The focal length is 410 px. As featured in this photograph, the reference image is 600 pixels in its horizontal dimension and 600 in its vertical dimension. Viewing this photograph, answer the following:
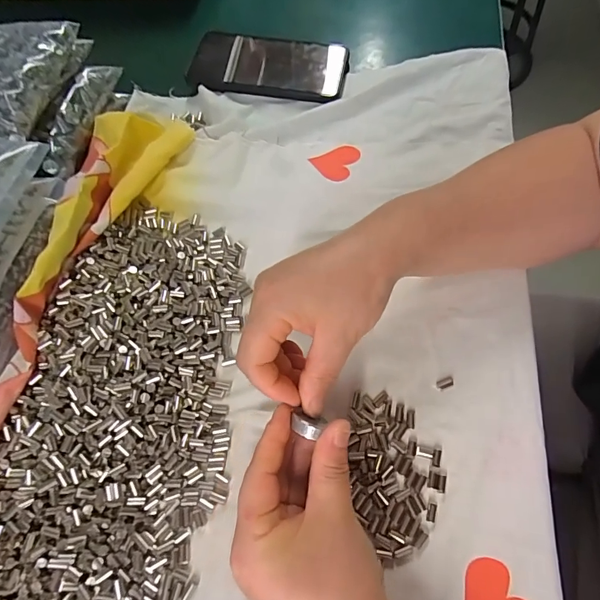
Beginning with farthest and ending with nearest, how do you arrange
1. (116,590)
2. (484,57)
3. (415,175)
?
(484,57) > (415,175) > (116,590)

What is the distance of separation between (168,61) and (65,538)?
0.65m

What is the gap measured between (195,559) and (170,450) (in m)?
0.07

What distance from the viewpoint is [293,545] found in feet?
0.63

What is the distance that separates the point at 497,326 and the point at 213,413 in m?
0.22

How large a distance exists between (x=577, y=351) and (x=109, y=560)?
443 mm

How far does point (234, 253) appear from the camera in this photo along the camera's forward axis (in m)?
0.35

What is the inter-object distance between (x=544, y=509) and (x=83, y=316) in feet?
1.12

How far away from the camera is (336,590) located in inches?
7.09

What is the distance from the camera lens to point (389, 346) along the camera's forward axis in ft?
0.98

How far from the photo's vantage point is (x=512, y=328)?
0.29m

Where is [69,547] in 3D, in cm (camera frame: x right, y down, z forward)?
(-14.0, 15.2, 25.7)

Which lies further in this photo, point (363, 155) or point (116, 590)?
point (363, 155)

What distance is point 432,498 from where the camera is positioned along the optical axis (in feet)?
0.82

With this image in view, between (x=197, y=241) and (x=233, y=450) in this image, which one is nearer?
(x=233, y=450)

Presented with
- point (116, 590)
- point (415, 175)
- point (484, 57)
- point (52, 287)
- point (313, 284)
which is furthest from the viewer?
point (484, 57)

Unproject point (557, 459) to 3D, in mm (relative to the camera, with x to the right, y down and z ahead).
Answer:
(289, 178, 434)

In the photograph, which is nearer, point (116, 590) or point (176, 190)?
point (116, 590)

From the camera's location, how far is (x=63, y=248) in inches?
13.17

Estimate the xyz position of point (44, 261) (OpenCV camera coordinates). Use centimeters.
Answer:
(-19.1, -2.9, 32.3)

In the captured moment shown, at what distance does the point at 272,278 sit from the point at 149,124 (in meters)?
0.27

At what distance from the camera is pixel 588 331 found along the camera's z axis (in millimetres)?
408

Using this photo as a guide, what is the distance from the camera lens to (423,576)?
0.768ft
